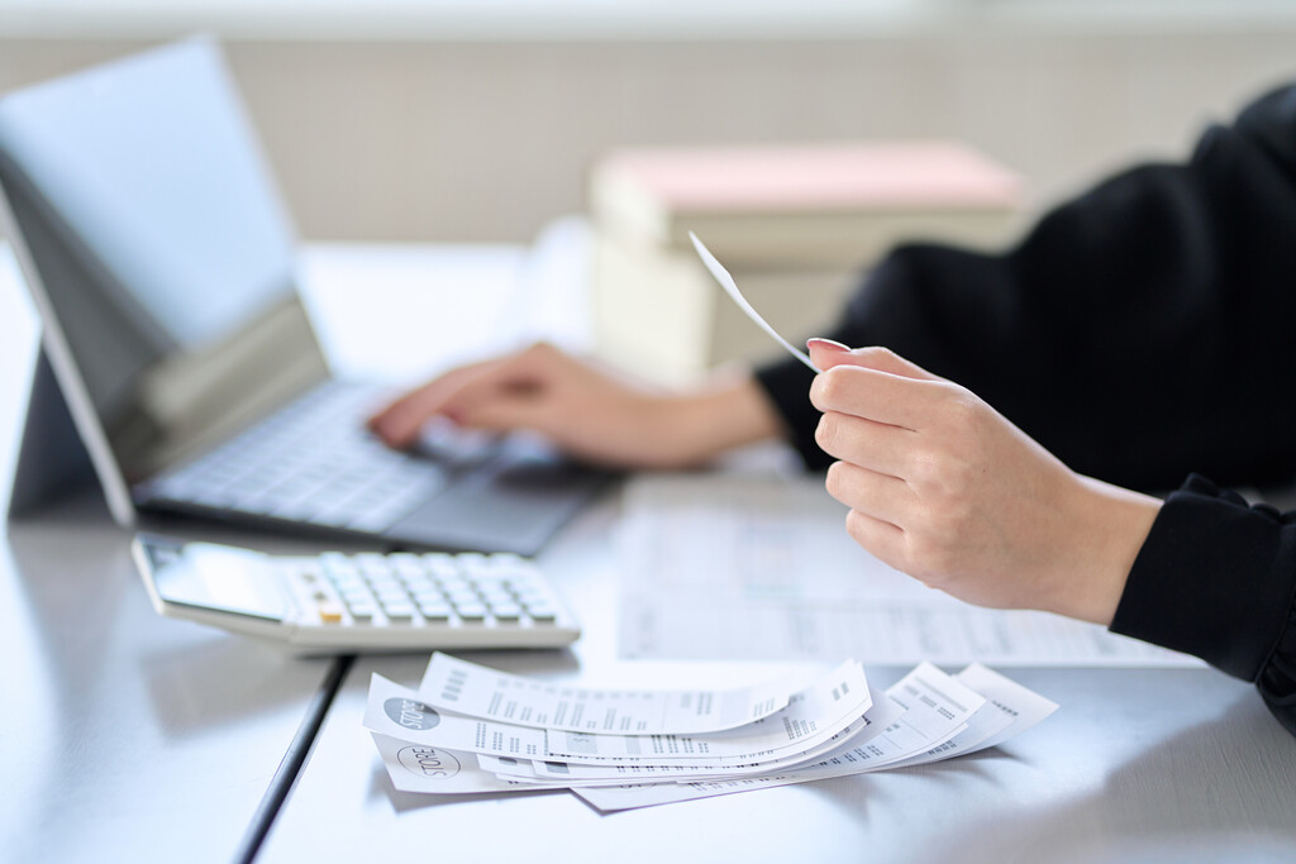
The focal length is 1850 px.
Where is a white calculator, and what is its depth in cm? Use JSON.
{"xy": [358, 596], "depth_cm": 62.9}
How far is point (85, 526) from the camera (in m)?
0.707
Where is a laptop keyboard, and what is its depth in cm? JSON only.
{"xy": [310, 468], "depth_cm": 74.4}
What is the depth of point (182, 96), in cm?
80.3
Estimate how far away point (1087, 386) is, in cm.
76.9
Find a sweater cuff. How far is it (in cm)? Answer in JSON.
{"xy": [795, 407], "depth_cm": 78.4}
